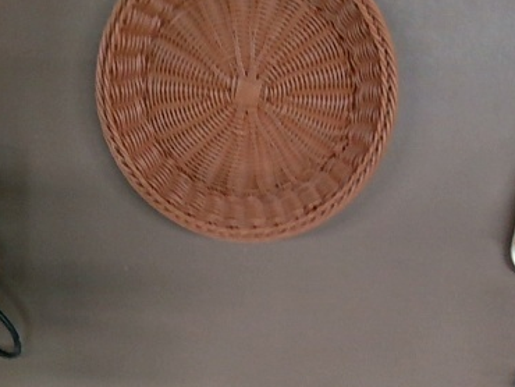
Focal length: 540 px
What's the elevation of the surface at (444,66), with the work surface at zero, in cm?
0.0 centimetres

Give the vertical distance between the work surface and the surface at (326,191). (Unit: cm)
3.7 centimetres

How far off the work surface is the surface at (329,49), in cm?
1.5 centimetres

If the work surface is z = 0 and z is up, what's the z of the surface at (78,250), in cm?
0.0 centimetres

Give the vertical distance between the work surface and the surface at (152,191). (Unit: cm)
5.1 centimetres

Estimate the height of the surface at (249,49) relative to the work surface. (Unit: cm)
1.5 centimetres

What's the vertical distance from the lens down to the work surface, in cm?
60.3 centimetres

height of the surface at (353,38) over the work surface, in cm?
2.9 centimetres

